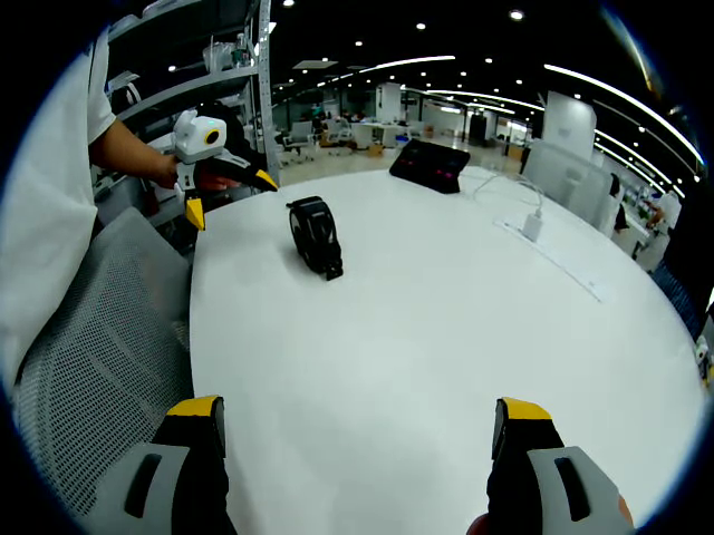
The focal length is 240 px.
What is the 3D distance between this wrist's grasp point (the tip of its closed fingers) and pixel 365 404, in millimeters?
60

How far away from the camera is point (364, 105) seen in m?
4.70

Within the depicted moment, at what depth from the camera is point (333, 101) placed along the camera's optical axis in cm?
451.5

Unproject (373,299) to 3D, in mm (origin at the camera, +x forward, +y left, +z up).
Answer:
(272, -16, -20)

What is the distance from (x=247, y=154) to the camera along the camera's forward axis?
92.2 cm

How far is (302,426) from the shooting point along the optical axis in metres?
0.16

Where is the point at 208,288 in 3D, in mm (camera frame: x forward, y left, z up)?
(296, 222, -9)

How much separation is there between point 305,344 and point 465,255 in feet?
0.87

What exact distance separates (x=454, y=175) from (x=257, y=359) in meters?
0.60

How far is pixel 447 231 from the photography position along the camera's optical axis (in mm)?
397

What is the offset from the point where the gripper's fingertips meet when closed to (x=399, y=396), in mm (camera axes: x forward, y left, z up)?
(52, -29, -33)

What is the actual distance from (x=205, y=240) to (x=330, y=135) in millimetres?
5046

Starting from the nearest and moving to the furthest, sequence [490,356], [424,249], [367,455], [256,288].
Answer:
[367,455] → [490,356] → [256,288] → [424,249]

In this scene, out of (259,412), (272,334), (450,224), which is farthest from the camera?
(450,224)

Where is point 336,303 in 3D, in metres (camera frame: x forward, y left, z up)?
(0.268, 0.026, -0.025)

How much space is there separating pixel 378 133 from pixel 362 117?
121.3 centimetres

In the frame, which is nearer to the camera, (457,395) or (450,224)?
(457,395)

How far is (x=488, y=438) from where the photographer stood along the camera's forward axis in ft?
0.46

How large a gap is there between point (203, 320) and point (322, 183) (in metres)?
0.51

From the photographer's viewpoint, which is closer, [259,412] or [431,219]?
[259,412]

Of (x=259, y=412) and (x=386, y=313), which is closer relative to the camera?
(x=259, y=412)

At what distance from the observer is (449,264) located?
319 mm

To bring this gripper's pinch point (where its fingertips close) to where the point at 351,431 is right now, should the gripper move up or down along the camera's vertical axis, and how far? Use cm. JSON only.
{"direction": "down", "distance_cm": 5.3}

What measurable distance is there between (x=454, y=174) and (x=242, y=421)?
65.5cm

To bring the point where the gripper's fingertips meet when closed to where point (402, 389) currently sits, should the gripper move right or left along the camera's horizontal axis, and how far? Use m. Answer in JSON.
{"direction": "right", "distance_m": 0.032}

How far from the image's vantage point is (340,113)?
4.67 meters

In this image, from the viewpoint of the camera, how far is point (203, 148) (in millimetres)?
242
